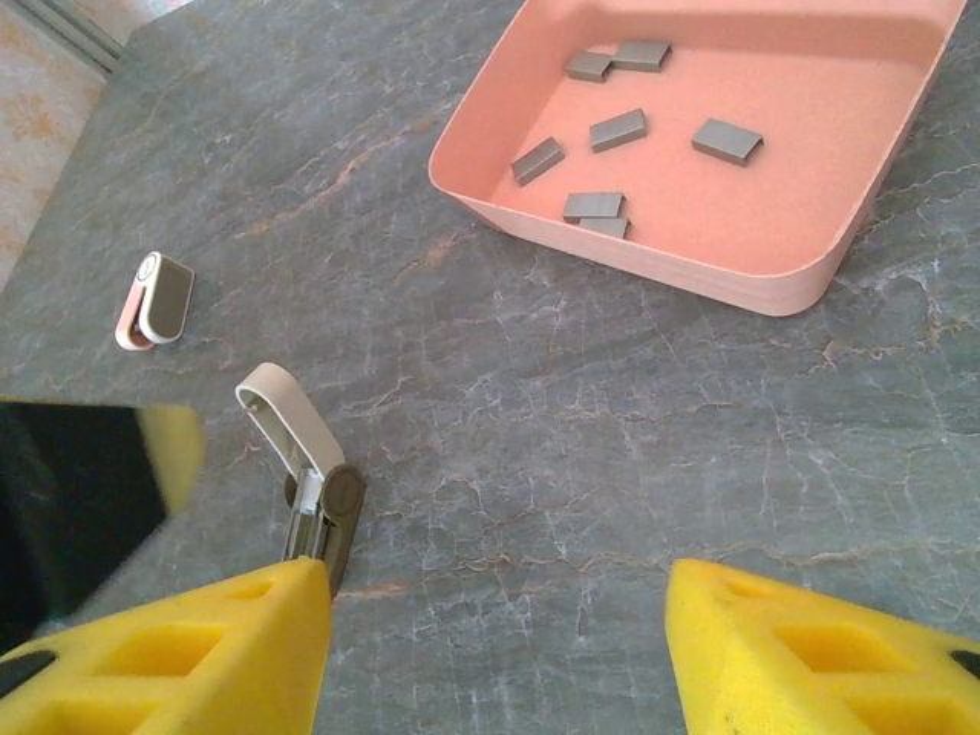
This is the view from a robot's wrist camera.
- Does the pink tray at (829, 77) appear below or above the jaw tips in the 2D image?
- above
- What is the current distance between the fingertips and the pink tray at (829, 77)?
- approximately 9.9 inches
